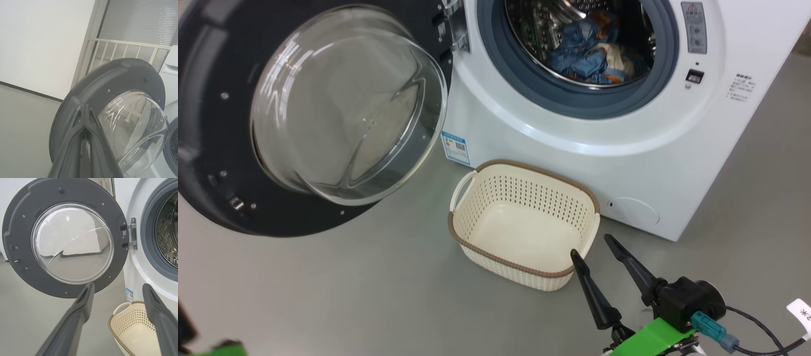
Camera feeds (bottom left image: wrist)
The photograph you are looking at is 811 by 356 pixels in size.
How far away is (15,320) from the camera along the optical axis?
2.798ft

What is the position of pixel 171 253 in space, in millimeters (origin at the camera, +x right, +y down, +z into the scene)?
(397, -64, 521)

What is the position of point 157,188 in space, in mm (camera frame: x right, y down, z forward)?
(205, -243, 331)

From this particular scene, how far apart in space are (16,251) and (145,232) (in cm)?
45.6

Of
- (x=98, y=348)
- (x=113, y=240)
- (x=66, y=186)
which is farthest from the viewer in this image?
(x=98, y=348)

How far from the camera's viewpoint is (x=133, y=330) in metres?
0.557

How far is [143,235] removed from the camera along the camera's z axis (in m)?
0.448

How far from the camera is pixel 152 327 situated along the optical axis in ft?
1.659

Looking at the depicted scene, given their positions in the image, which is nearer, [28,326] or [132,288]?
[132,288]

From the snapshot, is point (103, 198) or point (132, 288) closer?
point (103, 198)

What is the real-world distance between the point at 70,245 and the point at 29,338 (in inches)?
22.56

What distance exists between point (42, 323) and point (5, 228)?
1.878 feet

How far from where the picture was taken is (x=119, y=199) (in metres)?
0.468

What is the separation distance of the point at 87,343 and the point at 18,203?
1.985ft

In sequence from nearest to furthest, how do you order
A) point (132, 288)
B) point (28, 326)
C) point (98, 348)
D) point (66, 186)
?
point (66, 186) < point (98, 348) < point (132, 288) < point (28, 326)

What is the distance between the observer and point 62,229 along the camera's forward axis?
1.322 ft

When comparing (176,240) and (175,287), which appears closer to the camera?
(175,287)

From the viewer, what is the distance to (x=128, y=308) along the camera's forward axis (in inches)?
21.36

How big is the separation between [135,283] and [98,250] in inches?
10.84

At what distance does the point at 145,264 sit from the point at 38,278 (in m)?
0.422

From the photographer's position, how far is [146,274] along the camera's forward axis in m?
0.505

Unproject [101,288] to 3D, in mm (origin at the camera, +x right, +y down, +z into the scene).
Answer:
(56, 97, 534)

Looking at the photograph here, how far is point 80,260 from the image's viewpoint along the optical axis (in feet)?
1.470
